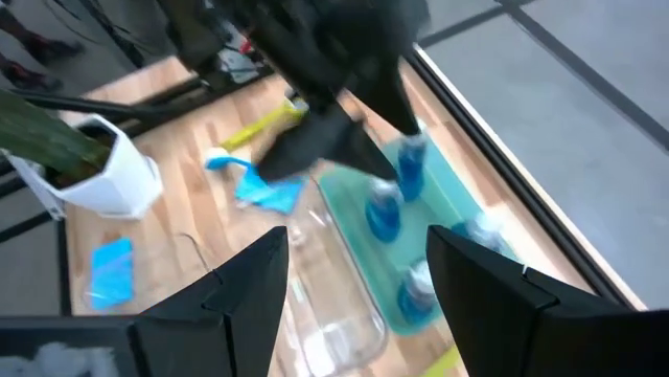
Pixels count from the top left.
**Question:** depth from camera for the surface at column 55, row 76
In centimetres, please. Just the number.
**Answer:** 207.3

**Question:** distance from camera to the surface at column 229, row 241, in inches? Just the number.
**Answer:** 22.3

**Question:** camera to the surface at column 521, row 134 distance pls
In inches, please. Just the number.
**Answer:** 60.0

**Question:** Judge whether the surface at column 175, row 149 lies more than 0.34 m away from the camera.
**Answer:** Yep.

